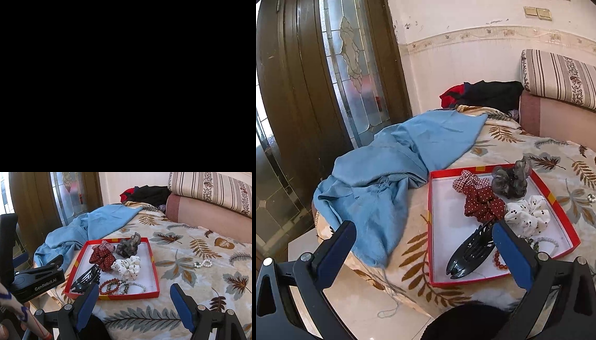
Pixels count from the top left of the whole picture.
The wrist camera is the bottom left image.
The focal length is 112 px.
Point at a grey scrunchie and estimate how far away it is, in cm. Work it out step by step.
Pixel: (129, 245)
Edges: (123, 257), (136, 232)
Apparent size = √((136 - 123)² + (257 - 232)²) = 28 px
Physical size ≈ 9.7 cm
Distance from the camera = focal length · physical size / apparent size = 112 · 9.7 / 28 = 38.8 cm
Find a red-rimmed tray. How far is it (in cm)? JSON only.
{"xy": [155, 274], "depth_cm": 31.6}
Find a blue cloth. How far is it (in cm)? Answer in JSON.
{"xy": [85, 226], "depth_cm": 56.7}
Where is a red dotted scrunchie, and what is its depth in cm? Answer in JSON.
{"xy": [102, 258], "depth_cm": 34.7}
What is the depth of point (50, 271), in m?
0.12
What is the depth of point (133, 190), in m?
0.94
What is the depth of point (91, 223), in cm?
60.4
